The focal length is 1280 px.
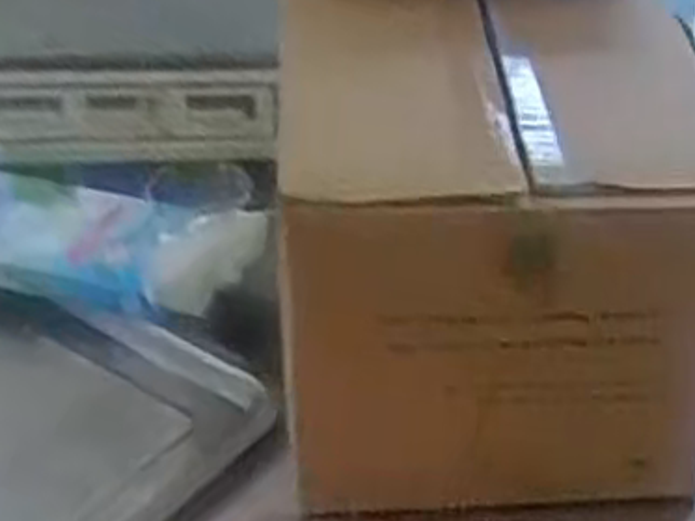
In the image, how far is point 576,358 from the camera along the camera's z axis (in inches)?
28.16

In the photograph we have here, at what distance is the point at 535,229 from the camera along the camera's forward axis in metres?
0.656

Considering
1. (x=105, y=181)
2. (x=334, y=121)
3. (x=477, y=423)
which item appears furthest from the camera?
(x=105, y=181)

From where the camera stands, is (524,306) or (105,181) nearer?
(524,306)

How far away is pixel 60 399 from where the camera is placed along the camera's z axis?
2.957 feet

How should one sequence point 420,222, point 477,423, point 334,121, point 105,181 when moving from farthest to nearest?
1. point 105,181
2. point 334,121
3. point 477,423
4. point 420,222

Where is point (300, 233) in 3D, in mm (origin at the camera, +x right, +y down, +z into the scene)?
(-23, -14, 661)

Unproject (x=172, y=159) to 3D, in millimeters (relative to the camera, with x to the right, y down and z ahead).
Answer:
(-137, -81, 1034)

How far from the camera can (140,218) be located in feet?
3.147

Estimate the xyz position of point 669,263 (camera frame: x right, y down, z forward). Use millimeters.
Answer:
(173, 2, 677)

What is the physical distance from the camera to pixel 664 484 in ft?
2.568

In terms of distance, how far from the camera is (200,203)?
40.74 inches

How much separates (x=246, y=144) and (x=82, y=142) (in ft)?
0.414

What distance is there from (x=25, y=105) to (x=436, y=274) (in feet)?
1.563

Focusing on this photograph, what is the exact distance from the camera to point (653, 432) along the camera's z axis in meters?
0.757

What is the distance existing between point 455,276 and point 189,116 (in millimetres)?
414

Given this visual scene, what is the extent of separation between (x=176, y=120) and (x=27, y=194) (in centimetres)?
12.5

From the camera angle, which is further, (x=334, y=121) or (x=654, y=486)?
(x=334, y=121)

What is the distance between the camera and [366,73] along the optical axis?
82.4cm

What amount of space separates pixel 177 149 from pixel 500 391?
1.341ft

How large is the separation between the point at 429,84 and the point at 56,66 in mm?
360

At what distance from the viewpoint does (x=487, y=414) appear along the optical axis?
0.741 metres
